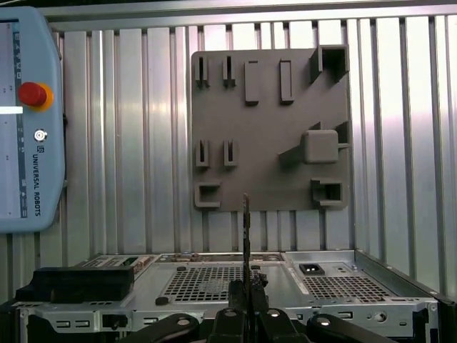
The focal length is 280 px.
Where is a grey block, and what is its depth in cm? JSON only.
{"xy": [258, 105], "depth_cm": 37.9}
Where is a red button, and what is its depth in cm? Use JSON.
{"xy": [32, 94], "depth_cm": 34.3}
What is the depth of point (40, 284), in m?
0.244
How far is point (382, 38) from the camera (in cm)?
38.4
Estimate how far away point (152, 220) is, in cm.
38.7
